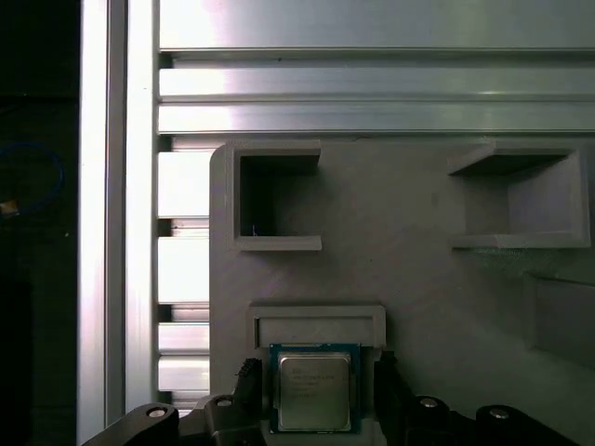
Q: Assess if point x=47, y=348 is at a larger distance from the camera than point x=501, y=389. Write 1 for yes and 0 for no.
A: 1
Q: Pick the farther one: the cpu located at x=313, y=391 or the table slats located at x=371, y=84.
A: the table slats
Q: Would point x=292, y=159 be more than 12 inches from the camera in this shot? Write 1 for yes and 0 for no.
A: 0
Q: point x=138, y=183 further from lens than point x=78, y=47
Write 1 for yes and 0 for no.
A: 0
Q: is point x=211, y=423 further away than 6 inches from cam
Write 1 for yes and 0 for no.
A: 0
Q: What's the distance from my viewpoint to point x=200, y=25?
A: 6.9 inches
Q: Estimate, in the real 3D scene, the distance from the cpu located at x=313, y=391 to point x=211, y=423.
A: 2.3 inches
